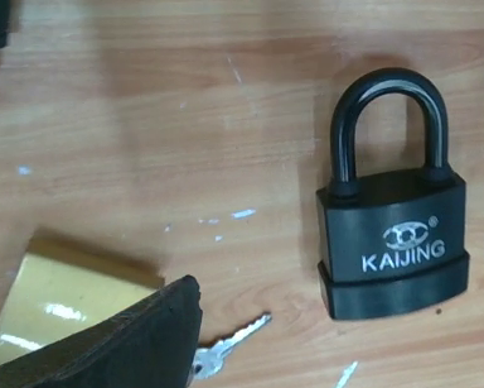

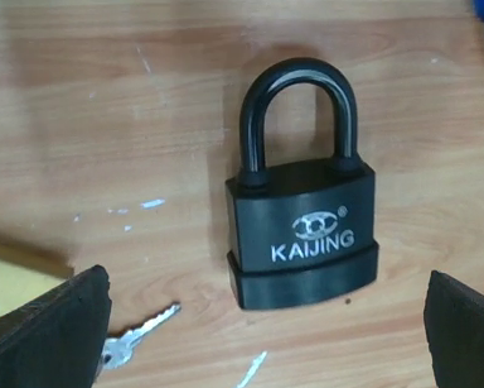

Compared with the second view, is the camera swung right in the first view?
no

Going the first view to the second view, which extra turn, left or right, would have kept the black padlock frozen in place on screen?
left

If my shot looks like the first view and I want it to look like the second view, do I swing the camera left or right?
right

